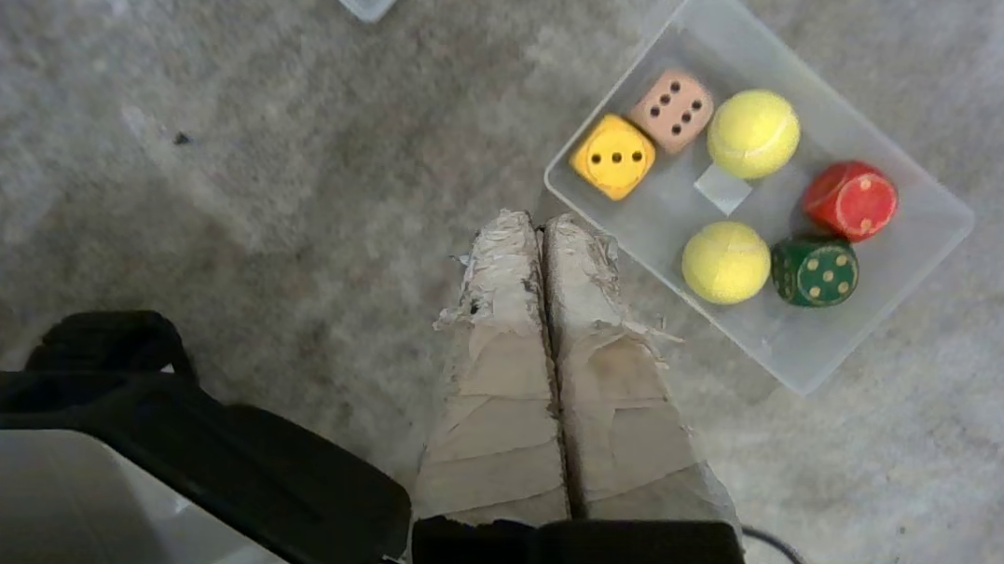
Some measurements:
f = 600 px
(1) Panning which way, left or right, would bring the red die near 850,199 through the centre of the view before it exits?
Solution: Right
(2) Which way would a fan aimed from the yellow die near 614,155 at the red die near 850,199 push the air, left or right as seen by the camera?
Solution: Right
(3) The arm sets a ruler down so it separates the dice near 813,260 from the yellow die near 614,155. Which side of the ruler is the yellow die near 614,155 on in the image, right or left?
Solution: Left
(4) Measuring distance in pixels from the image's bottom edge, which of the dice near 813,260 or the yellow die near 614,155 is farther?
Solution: The yellow die
